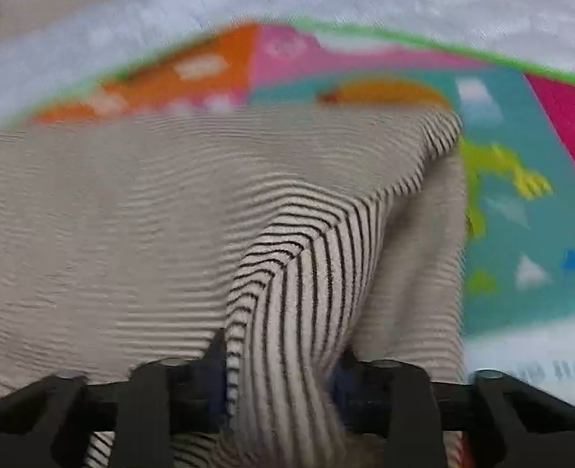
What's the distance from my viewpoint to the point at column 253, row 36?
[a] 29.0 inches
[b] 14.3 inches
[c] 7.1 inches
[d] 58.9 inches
[b]

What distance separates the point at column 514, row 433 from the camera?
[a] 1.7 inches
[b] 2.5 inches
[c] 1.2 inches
[b]

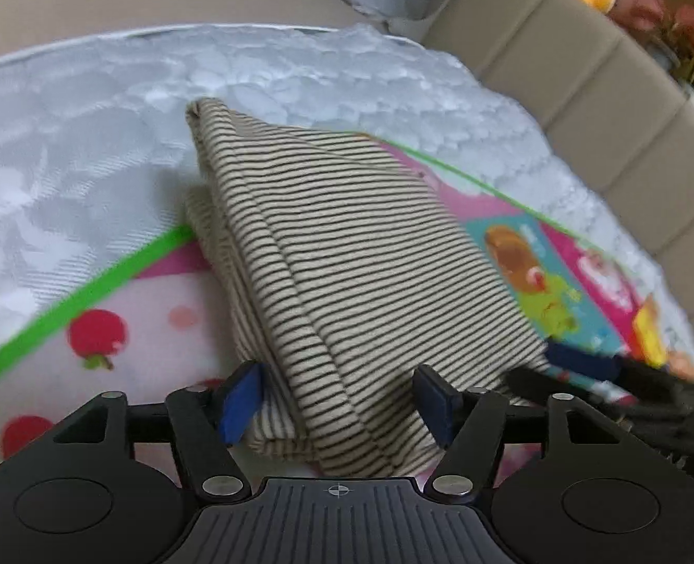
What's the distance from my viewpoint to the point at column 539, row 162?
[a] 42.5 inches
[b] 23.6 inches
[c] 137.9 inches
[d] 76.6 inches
[b]

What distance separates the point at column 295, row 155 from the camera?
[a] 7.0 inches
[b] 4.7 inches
[a]

